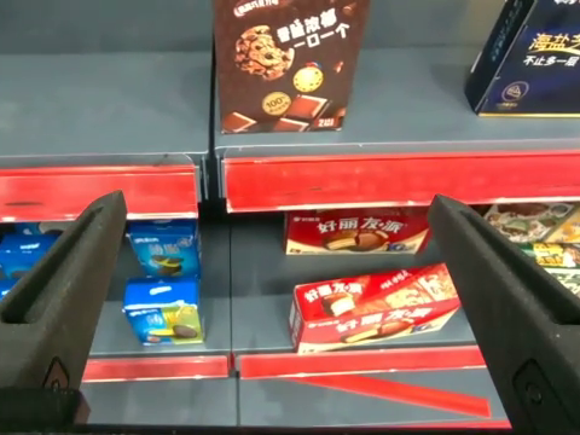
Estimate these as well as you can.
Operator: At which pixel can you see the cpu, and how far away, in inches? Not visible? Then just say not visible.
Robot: not visible
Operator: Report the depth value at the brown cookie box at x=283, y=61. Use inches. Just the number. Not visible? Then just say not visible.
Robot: 9.9
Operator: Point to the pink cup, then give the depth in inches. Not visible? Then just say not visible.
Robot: not visible
